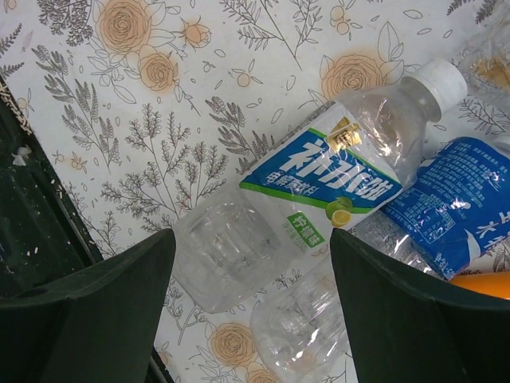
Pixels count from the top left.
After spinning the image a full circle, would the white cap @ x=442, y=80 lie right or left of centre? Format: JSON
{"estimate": "right"}
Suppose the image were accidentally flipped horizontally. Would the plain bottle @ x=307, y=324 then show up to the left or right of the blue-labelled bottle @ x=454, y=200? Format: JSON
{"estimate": "right"}
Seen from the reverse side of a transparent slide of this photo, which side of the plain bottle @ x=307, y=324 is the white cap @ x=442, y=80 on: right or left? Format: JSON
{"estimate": "left"}
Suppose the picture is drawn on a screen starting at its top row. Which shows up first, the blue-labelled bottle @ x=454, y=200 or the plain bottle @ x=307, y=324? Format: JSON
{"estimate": "the blue-labelled bottle"}
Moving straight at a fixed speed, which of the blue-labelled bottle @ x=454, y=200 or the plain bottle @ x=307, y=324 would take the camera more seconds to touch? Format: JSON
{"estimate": "the plain bottle"}
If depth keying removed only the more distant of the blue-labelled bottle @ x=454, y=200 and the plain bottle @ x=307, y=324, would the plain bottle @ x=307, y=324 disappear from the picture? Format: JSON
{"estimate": "yes"}
